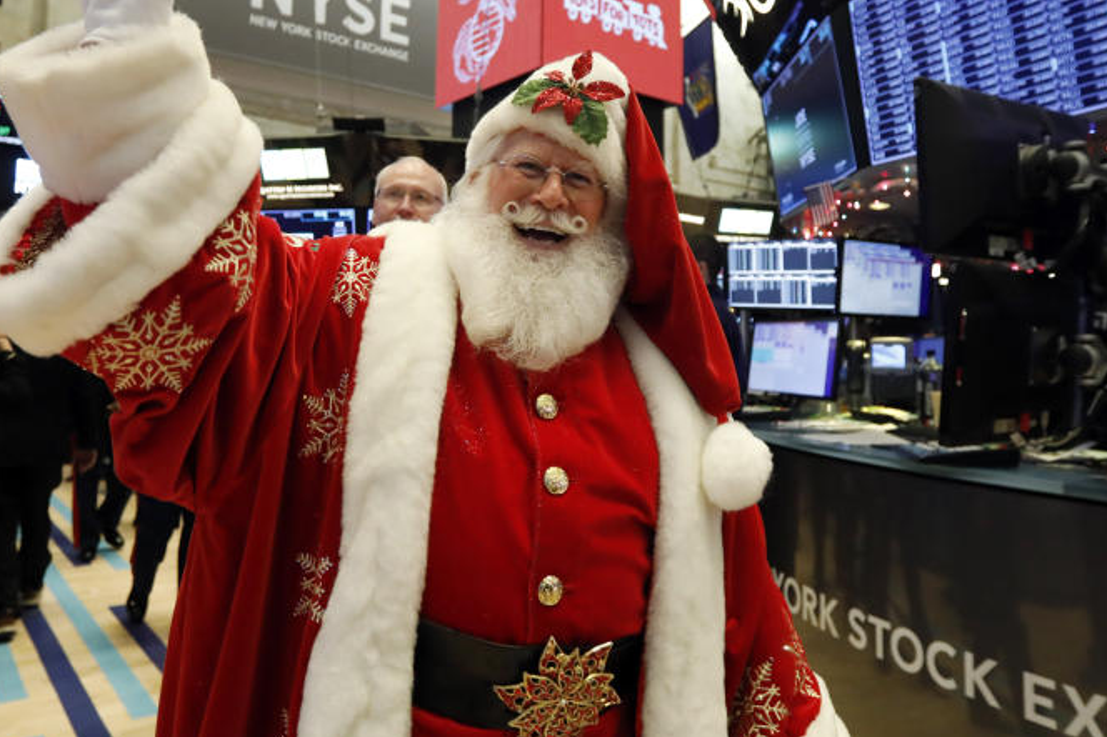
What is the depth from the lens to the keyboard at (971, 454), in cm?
224.4
